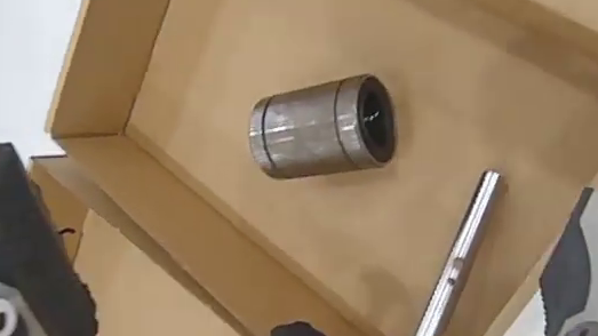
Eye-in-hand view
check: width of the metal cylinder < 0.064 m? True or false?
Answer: true
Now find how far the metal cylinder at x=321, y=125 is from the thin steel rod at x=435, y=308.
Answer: roughly 0.110 m
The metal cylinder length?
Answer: About 0.083 m.
